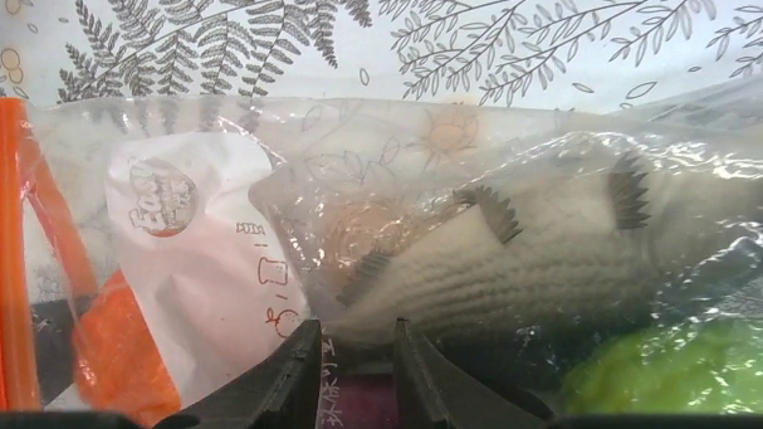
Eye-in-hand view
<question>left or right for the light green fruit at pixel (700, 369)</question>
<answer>right</answer>
